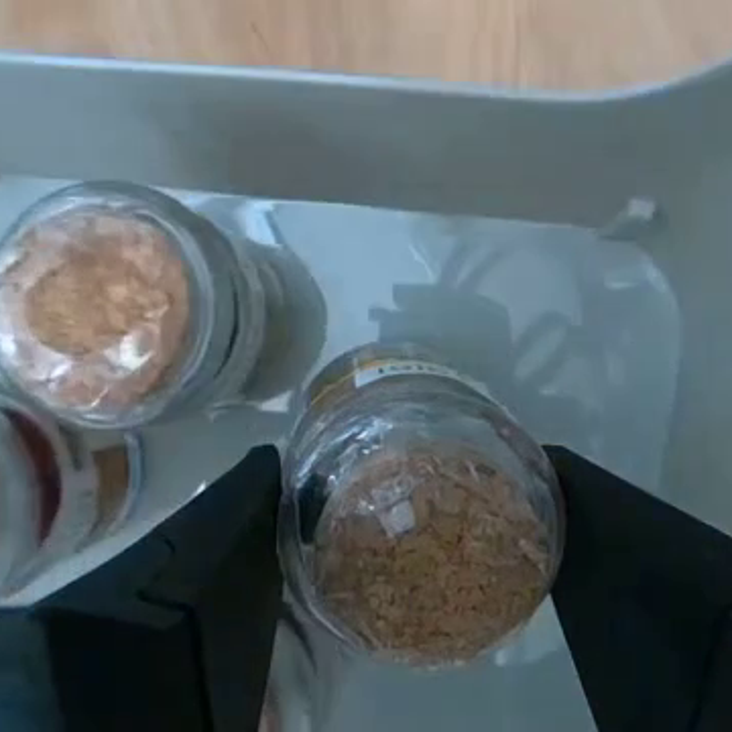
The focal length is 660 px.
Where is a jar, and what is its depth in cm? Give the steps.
Position in the image: (421, 517)
Edges: (281, 505), (562, 505)
Apparent size = 562 - 281 = 281 px
True size: about 3.6 cm
Depth = focal length * true size / apparent size = 660 * 3.6 / 281 = 8.5 cm
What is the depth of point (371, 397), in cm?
9.1
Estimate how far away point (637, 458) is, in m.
0.14
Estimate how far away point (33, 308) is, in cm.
9.6
